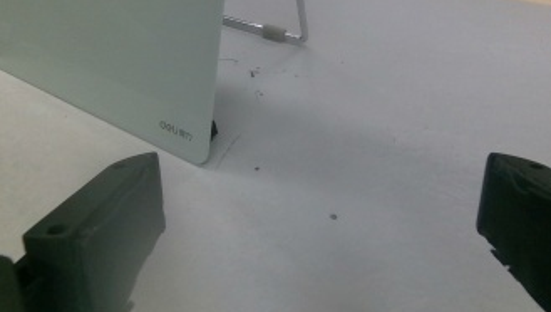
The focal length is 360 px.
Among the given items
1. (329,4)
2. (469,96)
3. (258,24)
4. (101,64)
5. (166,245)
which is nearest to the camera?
(166,245)

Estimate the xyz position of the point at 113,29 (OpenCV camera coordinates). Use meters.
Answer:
(-0.083, -0.065, 0.187)

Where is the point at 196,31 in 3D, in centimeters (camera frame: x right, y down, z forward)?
(-3.5, -5.5, 16.1)

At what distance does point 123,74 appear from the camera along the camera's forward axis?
0.634 ft

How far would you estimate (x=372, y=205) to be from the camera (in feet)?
0.54

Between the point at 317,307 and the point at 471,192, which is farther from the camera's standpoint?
the point at 471,192

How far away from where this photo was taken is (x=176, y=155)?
191 mm

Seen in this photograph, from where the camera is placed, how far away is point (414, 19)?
302mm

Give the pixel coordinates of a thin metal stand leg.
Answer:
[297,0]

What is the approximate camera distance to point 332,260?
14.6 centimetres

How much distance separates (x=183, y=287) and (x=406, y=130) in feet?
0.46

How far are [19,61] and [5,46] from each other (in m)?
0.02

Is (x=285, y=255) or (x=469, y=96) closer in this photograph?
(x=285, y=255)

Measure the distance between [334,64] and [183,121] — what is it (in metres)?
0.12

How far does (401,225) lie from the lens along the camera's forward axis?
0.16 meters

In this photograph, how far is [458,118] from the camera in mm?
209

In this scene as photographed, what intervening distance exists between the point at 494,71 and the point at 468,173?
112mm

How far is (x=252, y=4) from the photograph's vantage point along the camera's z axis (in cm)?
32.8
